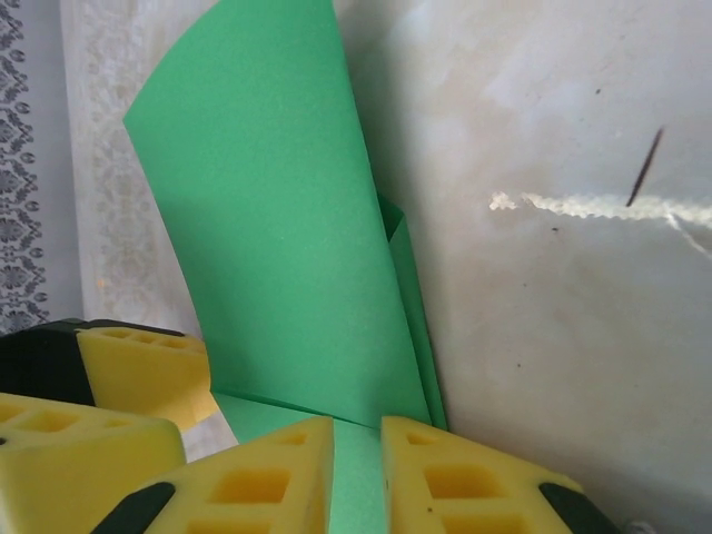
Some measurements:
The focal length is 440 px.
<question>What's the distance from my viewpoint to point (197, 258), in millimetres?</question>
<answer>132 mm from the camera.</answer>
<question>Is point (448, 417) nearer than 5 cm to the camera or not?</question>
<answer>no</answer>
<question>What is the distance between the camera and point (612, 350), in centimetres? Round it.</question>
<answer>6 cm from the camera.</answer>
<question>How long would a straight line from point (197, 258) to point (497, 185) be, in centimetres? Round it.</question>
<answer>Roughly 9 cm in a straight line.</answer>
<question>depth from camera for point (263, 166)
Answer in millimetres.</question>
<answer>Maybe 98 mm.</answer>
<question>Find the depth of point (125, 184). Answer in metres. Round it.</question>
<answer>Close to 0.29 m.</answer>
